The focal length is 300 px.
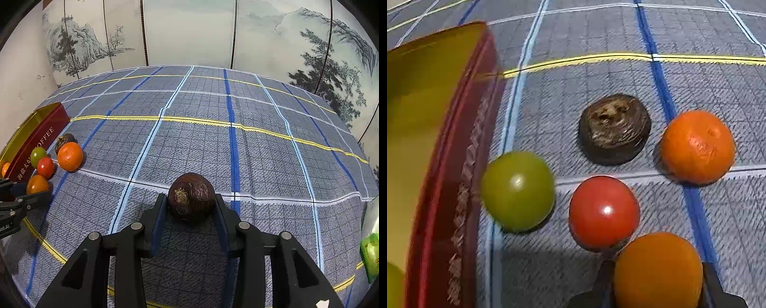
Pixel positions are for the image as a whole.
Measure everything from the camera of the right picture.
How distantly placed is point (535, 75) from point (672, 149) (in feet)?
0.43

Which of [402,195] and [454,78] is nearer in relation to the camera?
[402,195]

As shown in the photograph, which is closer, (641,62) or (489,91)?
(489,91)

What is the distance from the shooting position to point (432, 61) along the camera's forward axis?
0.711ft

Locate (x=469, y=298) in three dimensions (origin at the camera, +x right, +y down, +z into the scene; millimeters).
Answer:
(-53, 62, 119)

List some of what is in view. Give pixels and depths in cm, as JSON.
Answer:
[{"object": "orange fruit", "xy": [657, 283], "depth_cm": 8.6}, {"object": "dark flat fruit", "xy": [615, 129], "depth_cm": 15.0}, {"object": "red tin", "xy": [462, 213], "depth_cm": 13.2}, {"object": "mandarin", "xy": [697, 147], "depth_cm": 12.8}]

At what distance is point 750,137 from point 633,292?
4.99 inches

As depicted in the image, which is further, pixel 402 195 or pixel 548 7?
pixel 548 7

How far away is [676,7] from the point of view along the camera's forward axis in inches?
10.93

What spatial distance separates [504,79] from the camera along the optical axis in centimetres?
21.8

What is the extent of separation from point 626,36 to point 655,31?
0.090ft

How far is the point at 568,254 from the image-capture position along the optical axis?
0.437ft

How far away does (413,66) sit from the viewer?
0.715 ft

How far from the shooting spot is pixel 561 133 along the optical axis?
0.18 m

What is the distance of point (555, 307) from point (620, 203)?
0.06 meters

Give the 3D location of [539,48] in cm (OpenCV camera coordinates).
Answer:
(-3.6, -9.0, 24.6)

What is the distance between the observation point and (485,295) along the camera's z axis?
0.13 m

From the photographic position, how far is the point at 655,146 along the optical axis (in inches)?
6.45
